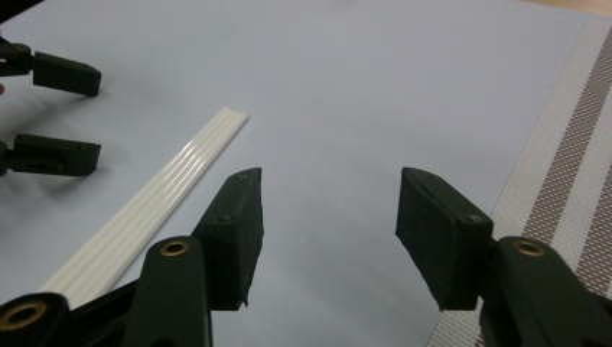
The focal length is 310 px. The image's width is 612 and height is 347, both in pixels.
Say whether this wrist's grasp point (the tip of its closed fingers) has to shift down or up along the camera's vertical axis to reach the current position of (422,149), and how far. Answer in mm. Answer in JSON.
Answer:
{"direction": "up", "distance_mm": 20}

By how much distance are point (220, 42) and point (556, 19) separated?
25.6 centimetres

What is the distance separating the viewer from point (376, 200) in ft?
0.541

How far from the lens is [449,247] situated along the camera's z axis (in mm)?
72

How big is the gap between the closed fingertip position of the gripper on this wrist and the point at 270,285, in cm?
6.4

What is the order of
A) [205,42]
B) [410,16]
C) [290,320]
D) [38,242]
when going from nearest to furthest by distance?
1. [290,320]
2. [38,242]
3. [410,16]
4. [205,42]

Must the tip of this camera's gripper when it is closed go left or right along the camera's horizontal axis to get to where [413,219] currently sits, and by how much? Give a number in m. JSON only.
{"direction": "right", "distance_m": 0.021}

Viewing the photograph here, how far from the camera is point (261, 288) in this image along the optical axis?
5.81 inches

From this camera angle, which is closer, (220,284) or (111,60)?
(220,284)

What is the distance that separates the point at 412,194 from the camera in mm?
88

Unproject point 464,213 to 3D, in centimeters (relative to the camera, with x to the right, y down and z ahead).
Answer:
(3.6, 0.9, 7.1)

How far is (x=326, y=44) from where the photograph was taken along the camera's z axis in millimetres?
244

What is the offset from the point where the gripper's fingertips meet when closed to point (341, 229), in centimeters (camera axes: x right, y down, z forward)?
(0.9, 2.2, 4.6)

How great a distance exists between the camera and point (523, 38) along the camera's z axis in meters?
0.217

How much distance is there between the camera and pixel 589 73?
0.192 metres

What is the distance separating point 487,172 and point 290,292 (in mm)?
118

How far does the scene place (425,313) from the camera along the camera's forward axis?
5.22 inches

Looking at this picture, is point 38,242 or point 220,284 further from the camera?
point 38,242

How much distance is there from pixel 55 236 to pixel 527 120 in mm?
280

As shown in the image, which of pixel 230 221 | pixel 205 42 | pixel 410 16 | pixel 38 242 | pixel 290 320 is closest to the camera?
pixel 230 221

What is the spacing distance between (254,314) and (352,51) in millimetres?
190

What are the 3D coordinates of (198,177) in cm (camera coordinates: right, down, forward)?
(-6.4, 0.2, 18.8)

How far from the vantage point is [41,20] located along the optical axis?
0.341 m

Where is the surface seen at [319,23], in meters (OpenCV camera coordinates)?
(0.012, -0.124, 0.260)

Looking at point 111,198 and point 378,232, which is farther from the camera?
point 111,198

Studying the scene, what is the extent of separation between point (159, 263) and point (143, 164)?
6.27 inches

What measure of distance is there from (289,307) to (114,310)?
0.297 ft
